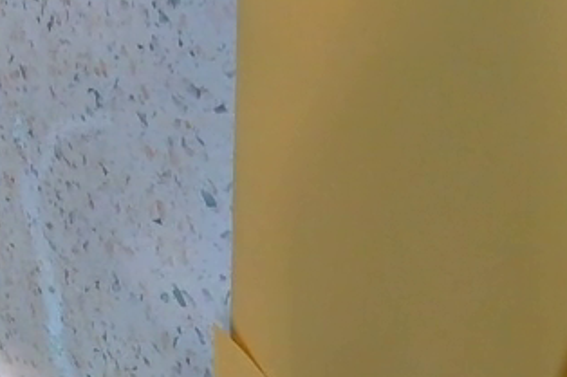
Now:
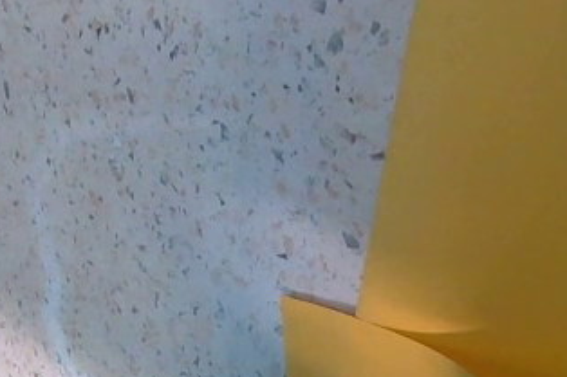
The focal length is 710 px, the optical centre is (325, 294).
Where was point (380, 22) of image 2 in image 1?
out of view
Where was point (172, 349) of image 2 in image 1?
[85, 325]
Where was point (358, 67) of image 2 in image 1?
[194, 18]
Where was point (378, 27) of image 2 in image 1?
out of view
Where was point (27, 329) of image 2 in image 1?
out of view
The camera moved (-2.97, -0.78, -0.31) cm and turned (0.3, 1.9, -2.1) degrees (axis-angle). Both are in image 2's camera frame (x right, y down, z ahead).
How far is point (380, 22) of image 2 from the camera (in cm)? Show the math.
In image 1: out of view, so can't triangulate
Depth ≈ 11.5 cm
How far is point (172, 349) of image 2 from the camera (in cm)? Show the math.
In image 1: (85, 325)
Lens distortion: small
Without the rotation = (85, 325) rotated by (-0.3, -1.9, 2.1) degrees = (57, 320)
Shift in x = 57 − 172 = -115 px
Pixels from centre = 57 − 325 = -268 px
Depth = (focal length × move right − pixels from centre × move ahead) / shift = (710 × (-2.97) − (-268) × (-0.31)) / (-115) = (-2108.7 − 83.08) / (-115) = -2191.78 / (-115) = 19.1 cm
